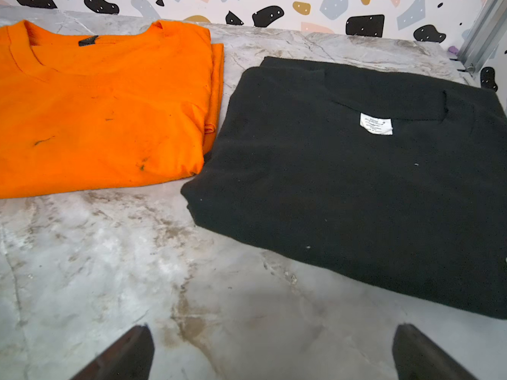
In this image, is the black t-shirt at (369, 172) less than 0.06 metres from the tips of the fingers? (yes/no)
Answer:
No.
